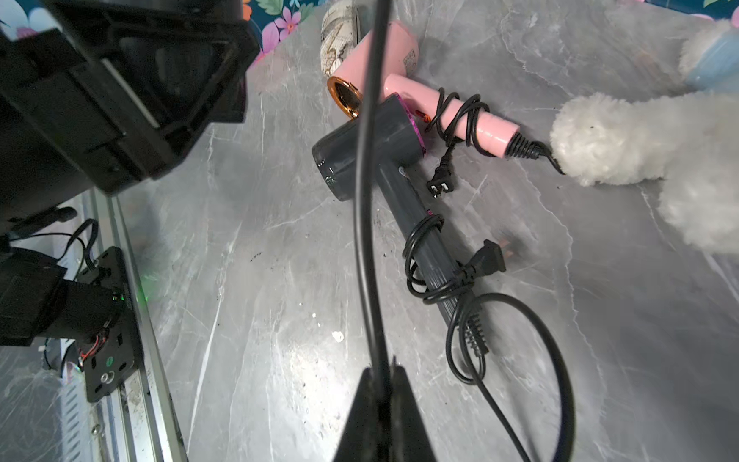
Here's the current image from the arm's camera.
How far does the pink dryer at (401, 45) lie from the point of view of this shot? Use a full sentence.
In camera coordinates, the pink dryer at (401, 45) has a depth of 0.345 meters.
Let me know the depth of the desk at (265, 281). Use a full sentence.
The distance from the camera to the desk at (265, 281) is 0.355 meters.
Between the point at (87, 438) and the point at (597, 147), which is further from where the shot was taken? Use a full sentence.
Depth comparison of the point at (597, 147) and the point at (87, 438): the farther is the point at (87, 438).
